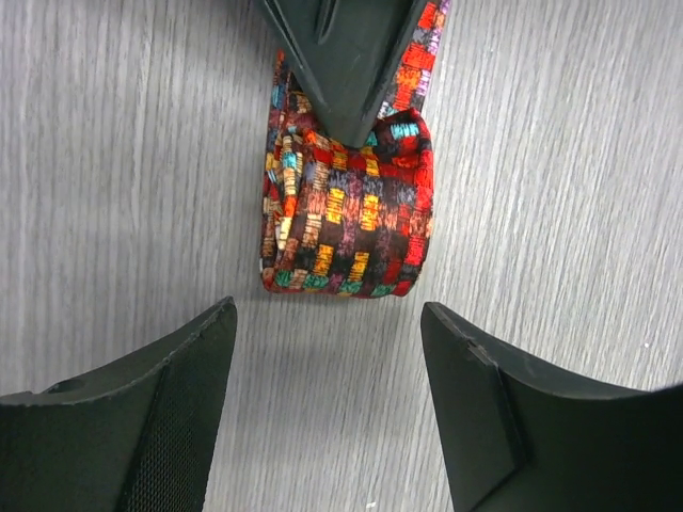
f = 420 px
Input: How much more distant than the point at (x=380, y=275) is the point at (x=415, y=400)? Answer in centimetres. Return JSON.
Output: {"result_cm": 4.3}
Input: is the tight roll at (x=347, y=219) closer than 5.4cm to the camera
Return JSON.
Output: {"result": false}
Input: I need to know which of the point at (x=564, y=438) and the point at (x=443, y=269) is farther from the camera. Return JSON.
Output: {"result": "point at (x=443, y=269)"}
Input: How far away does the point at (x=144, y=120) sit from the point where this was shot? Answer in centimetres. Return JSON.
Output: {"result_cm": 14.2}
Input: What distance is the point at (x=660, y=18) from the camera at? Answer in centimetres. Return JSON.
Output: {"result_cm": 16.6}
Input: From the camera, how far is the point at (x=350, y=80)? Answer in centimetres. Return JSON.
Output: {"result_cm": 11.6}
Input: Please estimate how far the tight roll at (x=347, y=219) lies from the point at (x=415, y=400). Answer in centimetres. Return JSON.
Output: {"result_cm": 9.2}
